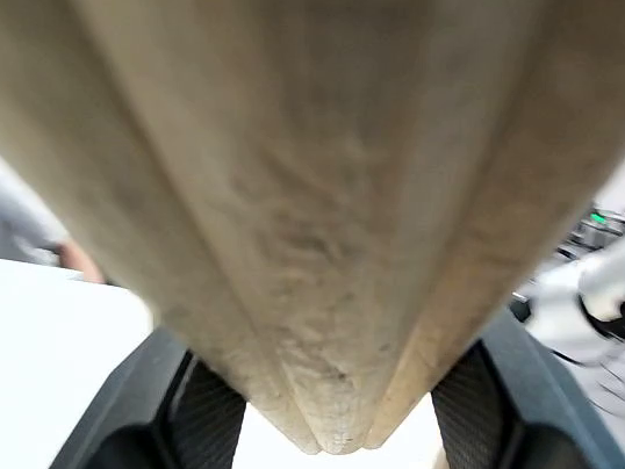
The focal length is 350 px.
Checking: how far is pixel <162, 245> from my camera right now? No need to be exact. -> roughly 5 centimeters
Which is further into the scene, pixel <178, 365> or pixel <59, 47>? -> pixel <178, 365>
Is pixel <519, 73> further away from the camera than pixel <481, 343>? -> no
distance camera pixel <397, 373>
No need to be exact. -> roughly 7 centimeters
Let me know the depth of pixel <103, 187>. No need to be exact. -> roughly 4 centimeters
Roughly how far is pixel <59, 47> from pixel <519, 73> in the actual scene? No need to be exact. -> roughly 4 centimeters
